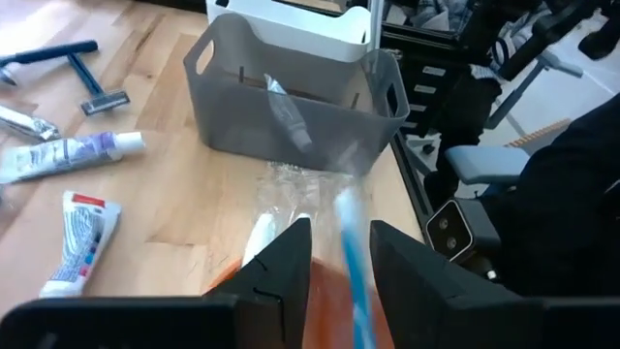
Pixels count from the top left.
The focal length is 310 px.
What distance is there between the spot at pixel 350,302 and the spot at pixel 315,47 in cm? Answer in a sentence. The spot at pixel 315,47 lies at a distance from the spot at pixel 350,302 of about 27.0 centimetres.
What's the z-distance of the spot at pixel 499,316 from the camera in cm? Answer in a sentence. The photo places the spot at pixel 499,316 at a depth of 4.4 centimetres.
Pick the nearer of the spot at pixel 315,47 and the spot at pixel 42,195. Answer in a sentence. Out of the spot at pixel 315,47 and the spot at pixel 42,195, closest to the camera is the spot at pixel 42,195.
Hey, which is nearer the camera, the spot at pixel 350,302 or the spot at pixel 183,121? Answer in a sentence. Comparing the spot at pixel 350,302 and the spot at pixel 183,121, the smaller distance from the camera belongs to the spot at pixel 350,302.
